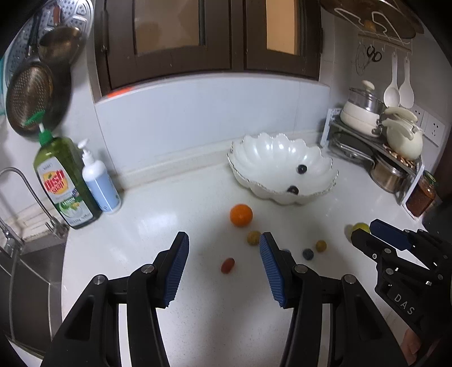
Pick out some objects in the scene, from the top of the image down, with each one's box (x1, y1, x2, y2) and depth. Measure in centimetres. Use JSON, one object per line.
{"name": "white scalloped bowl", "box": [227, 133, 339, 205], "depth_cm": 47.1}
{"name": "white pump bottle", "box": [78, 139, 121, 214], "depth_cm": 28.6}
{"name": "blueberry", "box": [297, 164, 307, 174], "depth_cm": 44.2}
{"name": "blueberry", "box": [286, 185, 299, 195], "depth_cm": 37.6}
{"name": "orange fruit", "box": [230, 204, 253, 227], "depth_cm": 32.1}
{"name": "yellow-green fruit", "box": [247, 231, 261, 246], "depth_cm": 29.7}
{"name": "yellow-green fruit", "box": [315, 240, 327, 253], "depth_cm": 27.6}
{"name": "blueberry", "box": [302, 248, 314, 261], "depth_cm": 27.0}
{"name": "small brown round fruit", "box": [220, 258, 235, 274], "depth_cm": 26.6}

